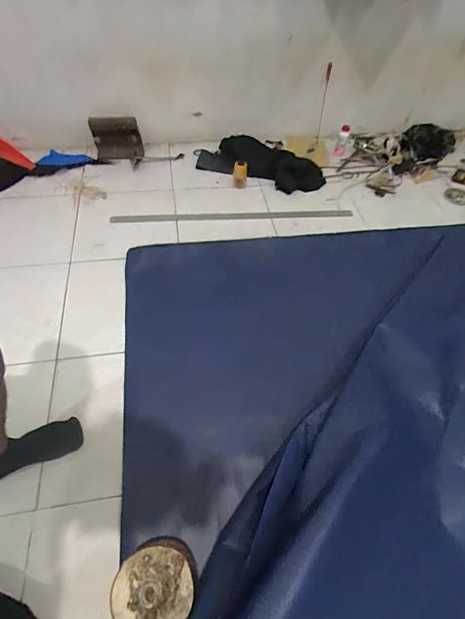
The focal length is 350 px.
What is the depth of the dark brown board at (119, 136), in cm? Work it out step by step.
Edges: (93, 138), (141, 138)
Physical span ≈ 22.9 cm
Span in the image = 141 - 93 = 48 px
Distance from the camera = focal length × physical span / span in the image = 350 × 22.9 / 48 = 167.0 cm
